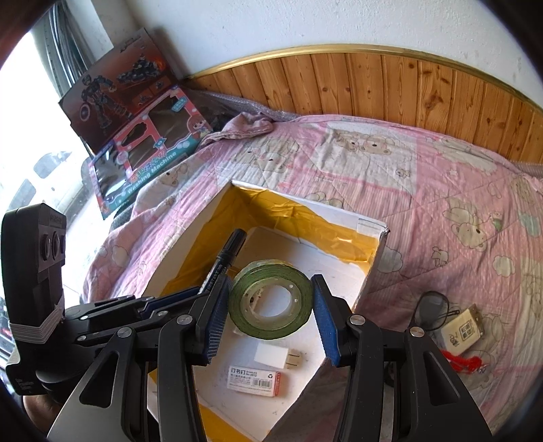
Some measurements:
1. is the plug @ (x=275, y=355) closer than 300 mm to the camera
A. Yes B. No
A.
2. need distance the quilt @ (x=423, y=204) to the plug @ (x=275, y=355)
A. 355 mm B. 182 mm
A.
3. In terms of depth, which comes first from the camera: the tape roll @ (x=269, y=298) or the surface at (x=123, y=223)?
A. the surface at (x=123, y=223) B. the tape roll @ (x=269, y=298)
B.
